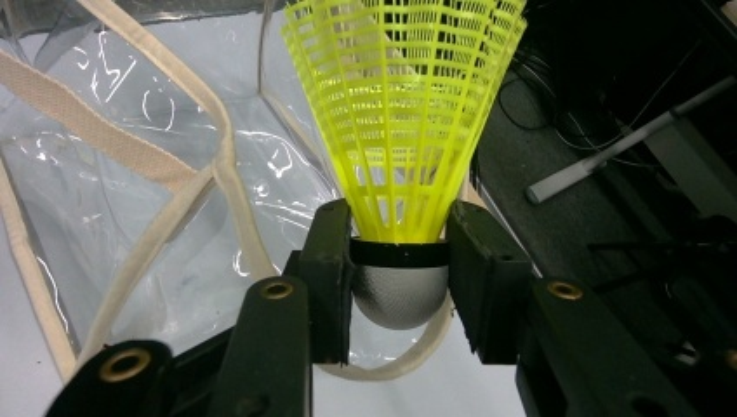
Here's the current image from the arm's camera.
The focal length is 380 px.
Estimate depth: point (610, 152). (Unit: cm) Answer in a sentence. Measured from the camera, point (610, 152) is 142 cm away.
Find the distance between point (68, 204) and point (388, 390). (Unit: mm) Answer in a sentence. Point (68, 204) and point (388, 390) sit about 296 mm from each other.
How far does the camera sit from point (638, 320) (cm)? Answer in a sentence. Relative to the camera, point (638, 320) sits at a depth of 131 cm.
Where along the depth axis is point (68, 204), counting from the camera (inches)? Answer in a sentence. Point (68, 204) lies at roughly 11 in from the camera.
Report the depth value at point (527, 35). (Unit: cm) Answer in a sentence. The z-distance from the camera to point (527, 35) is 176 cm.
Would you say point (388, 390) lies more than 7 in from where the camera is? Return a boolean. true
